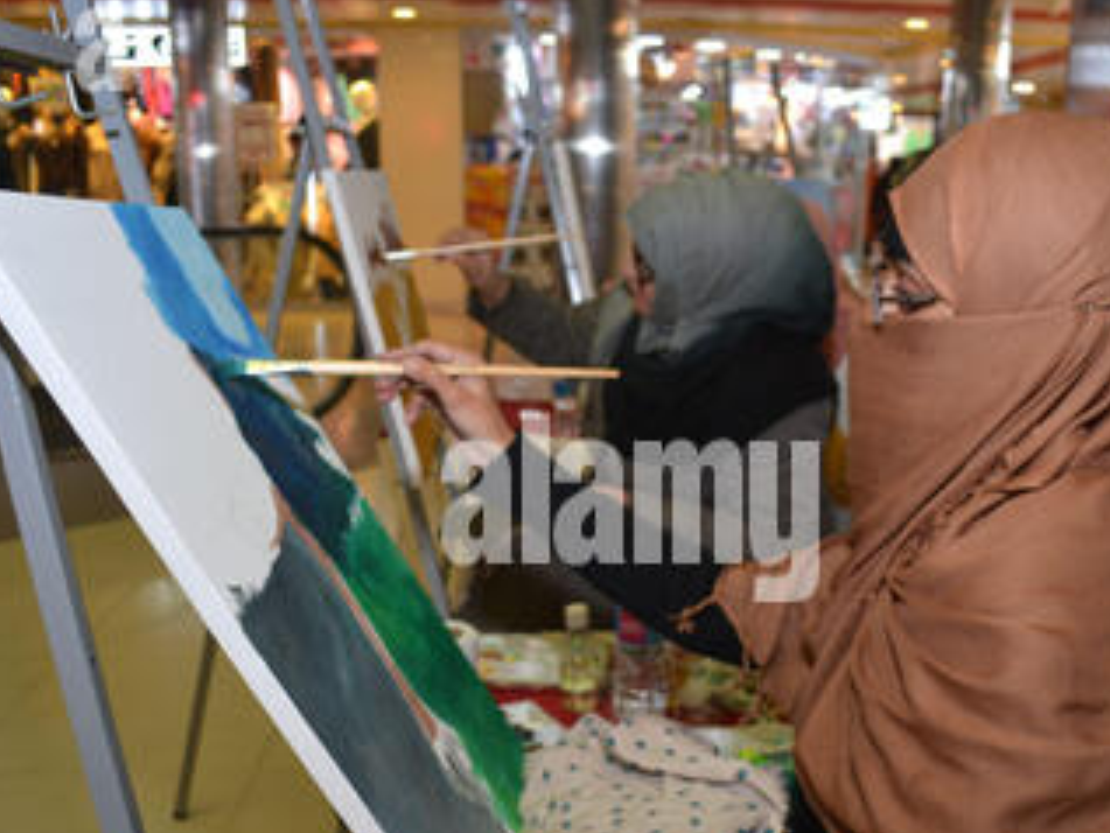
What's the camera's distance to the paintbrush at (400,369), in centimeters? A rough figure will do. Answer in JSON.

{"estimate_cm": 137}

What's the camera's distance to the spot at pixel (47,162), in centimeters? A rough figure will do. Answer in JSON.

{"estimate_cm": 181}

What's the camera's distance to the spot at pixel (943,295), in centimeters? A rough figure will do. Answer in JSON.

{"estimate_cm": 118}

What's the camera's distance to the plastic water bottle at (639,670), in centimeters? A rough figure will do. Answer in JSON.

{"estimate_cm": 186}

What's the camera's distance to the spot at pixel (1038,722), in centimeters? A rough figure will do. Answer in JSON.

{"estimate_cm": 104}

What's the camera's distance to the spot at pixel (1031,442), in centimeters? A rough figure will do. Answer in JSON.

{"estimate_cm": 113}

